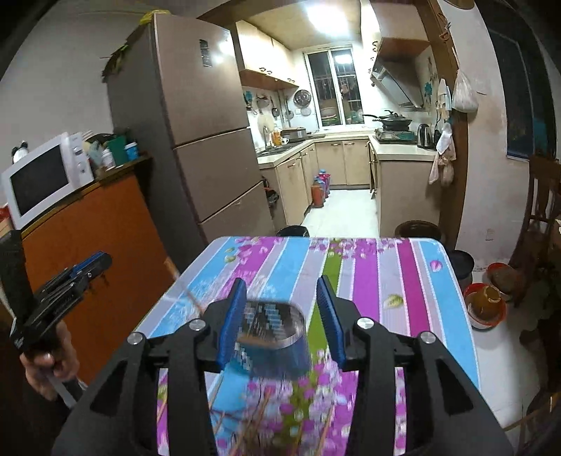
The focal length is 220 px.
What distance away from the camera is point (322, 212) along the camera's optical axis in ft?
8.446

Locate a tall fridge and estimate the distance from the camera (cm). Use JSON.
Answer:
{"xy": [196, 140], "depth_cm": 83.4}

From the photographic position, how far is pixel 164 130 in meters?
0.733

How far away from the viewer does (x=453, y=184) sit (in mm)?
1076

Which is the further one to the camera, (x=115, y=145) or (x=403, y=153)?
(x=403, y=153)

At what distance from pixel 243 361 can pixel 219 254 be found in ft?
1.519

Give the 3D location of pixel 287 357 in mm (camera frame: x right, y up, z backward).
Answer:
(7, -166, -249)

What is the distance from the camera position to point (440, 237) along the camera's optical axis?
3.843 feet

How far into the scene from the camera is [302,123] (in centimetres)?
313.3

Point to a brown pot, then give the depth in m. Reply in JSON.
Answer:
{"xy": [417, 230], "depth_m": 1.408}

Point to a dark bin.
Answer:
(293, 232)

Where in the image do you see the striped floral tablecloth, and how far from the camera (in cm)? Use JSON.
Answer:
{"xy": [372, 281], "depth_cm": 46.5}

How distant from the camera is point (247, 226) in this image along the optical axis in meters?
1.216

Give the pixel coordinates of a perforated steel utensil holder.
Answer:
[270, 333]

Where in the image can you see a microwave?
(39, 179)

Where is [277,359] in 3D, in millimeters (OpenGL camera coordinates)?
(-6, -169, -250)

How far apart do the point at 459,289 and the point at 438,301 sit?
74mm

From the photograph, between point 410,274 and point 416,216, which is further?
point 416,216

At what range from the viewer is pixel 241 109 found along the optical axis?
1.083 meters

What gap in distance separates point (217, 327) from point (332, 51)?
3794 millimetres

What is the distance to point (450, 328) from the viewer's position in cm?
29.0

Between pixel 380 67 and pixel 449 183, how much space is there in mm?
1397

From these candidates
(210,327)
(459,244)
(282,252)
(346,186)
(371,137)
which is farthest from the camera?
(346,186)
